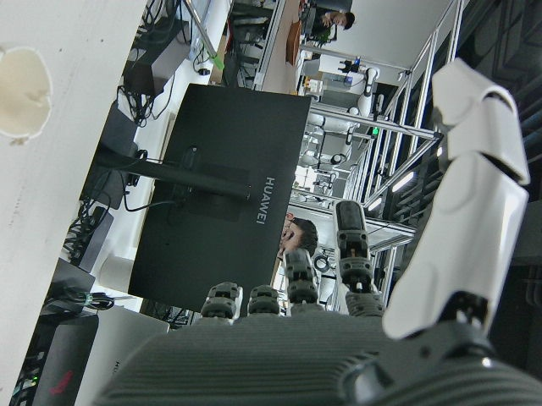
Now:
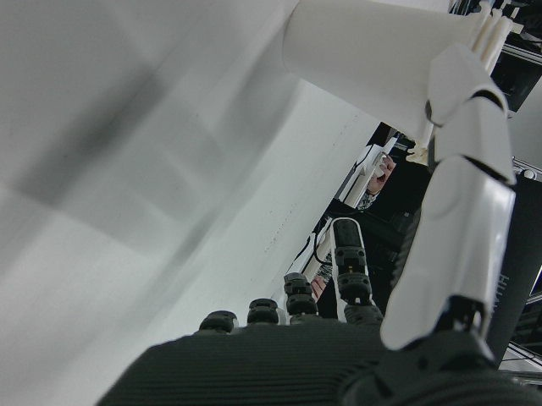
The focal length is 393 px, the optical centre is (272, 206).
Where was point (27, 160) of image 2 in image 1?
out of view
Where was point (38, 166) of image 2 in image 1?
out of view
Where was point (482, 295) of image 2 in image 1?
on the gripper
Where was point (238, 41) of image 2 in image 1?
out of view
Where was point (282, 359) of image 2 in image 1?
on the gripper
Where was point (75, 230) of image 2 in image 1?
out of view
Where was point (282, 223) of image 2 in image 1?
[19, 199]
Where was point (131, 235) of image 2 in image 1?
out of view
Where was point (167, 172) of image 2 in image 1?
out of view
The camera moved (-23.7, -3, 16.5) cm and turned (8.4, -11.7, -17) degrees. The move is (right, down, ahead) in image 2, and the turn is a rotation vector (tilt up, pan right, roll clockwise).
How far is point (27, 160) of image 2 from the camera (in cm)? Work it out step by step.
Same point in image 1: out of view, so can't triangulate
Depth by eye ≈ 13.9 cm
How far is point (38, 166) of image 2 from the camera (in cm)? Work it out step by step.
Same point in image 1: out of view, so can't triangulate
Depth by eye ≈ 14.3 cm
